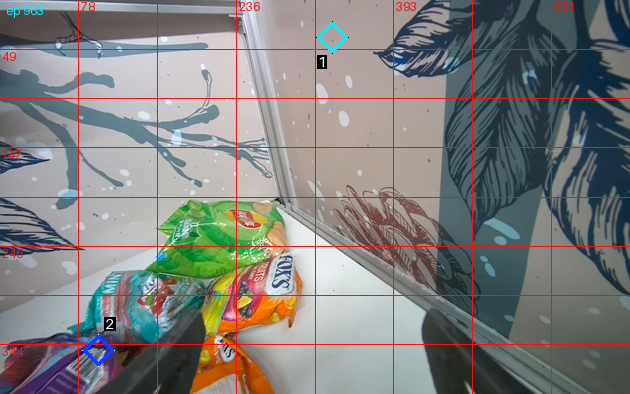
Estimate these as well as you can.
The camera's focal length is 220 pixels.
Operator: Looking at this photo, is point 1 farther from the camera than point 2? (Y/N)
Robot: Y
